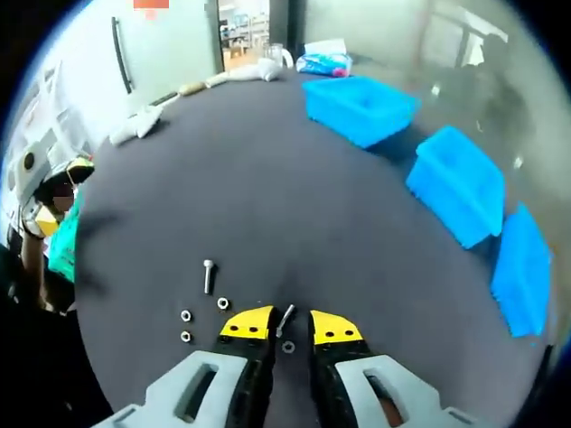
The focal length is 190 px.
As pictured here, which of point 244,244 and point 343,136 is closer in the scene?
point 244,244

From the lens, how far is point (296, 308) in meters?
0.119

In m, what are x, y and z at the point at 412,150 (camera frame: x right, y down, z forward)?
(0.181, -0.094, 0.220)

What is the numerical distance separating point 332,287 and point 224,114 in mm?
289

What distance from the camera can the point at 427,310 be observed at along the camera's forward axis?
0.108m

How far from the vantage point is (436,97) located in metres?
0.433

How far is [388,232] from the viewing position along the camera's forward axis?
149 millimetres

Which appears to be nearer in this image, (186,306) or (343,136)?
(186,306)

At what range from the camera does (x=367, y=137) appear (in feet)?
0.655

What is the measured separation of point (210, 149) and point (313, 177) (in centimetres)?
13.1

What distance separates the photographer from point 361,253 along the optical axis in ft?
0.460

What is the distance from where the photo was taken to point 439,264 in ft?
0.424

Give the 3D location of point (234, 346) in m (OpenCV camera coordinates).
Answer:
(-0.023, 0.056, 0.066)

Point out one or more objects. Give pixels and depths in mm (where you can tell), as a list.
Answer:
- tissue pack (325, 62): 364 mm
- dark table (266, 195): 173 mm
- small screw (285, 315): 114 mm
- longer screw (209, 274): 129 mm
- green basket (62, 246)

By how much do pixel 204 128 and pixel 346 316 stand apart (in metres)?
0.288

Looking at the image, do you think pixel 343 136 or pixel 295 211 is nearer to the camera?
pixel 295 211

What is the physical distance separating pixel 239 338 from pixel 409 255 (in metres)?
0.144

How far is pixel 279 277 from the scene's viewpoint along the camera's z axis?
131 millimetres
